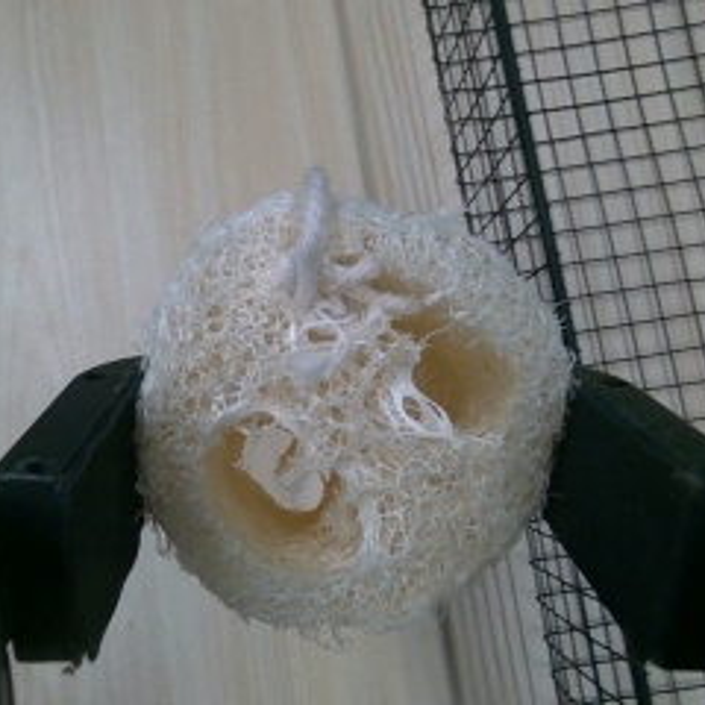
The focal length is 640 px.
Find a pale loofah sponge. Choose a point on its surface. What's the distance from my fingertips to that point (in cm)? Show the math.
Where the fingertips would meet: pixel (331, 389), depth ≈ 11.2 cm
Pale loofah sponge: pixel (353, 398), depth ≈ 7.1 cm
Ahead = object depth - fingertip depth = 7.1 - 11.2 = -4.1 cm
Right of the fingertips ≈ -0.1 cm
Down from the fingertips ≈ -0.1 cm
Straight-line distance = sqrt(ahead^2 + right^2 + down^2) = sqrt((-4.1)^2 + (-0.1)^2 + (-0.1)^2) = 4.1 cm
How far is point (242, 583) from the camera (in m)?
0.075
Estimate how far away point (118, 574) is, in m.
0.079
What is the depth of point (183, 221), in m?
0.255
